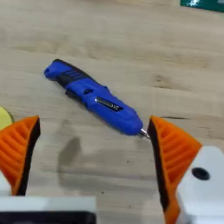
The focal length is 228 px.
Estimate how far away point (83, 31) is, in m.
0.477
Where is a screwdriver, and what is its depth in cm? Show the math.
Pixel: (94, 98)
Edges: (89, 110), (107, 87)
Size in the image = √((107 - 89)² + (110 - 87)²) = 29 px
Actual size ≈ 5.4 cm
Depth = focal length × actual size / size in the image = 228 × 5.4 / 29 = 42.5 cm
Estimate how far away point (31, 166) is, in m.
0.412
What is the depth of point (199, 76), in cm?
47.1
